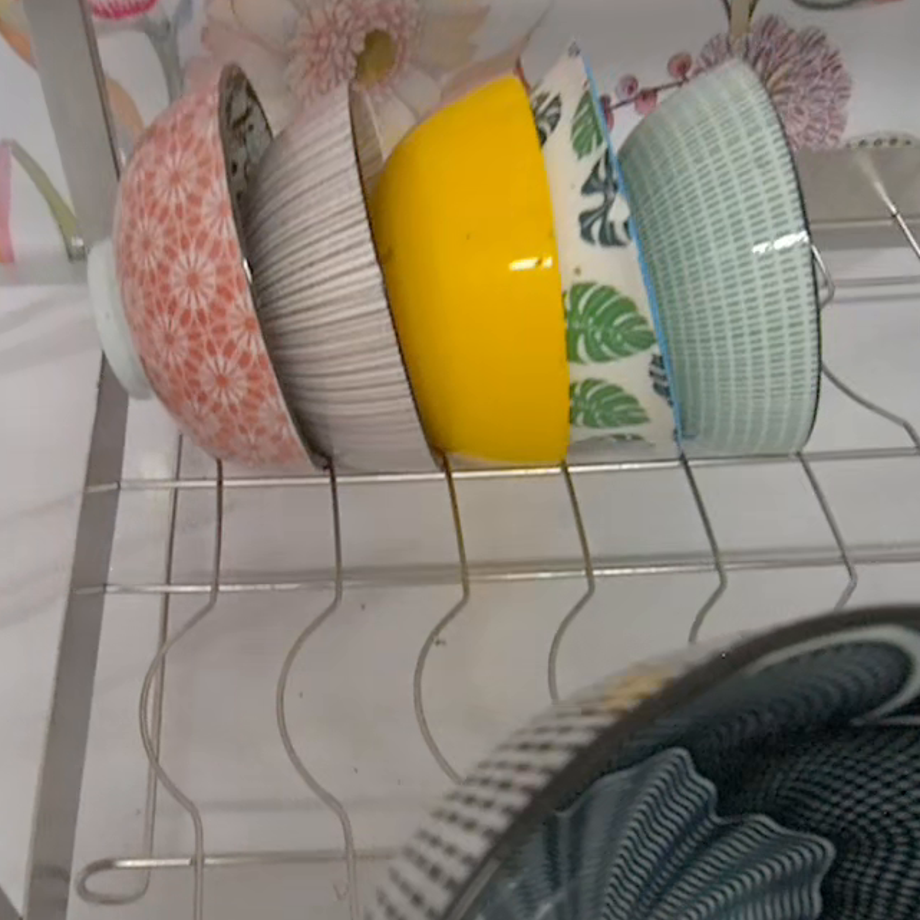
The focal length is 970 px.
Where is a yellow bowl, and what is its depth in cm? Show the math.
Location: (458, 203)
Endpoints: (387, 296), (557, 264)
Size in the image = sqrt((557 - 387)^2 + (296 - 264)^2) = 173 px
Actual size ≈ 4.5 cm
Depth = focal length * actual size / size in the image = 970 * 4.5 / 173 = 25.2 cm
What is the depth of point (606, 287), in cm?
24.9
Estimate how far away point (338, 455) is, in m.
0.293
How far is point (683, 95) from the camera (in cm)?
27.0
